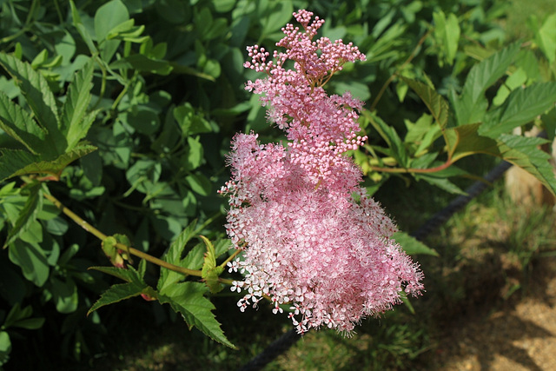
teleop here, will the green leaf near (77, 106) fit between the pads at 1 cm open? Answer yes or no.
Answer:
No
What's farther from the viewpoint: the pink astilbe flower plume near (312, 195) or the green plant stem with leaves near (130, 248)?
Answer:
green plant stem with leaves
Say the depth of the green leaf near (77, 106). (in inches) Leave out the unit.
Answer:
23.0
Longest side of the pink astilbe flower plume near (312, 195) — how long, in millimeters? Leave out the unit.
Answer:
174
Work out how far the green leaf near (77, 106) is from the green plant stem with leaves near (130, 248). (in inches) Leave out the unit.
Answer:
4.4
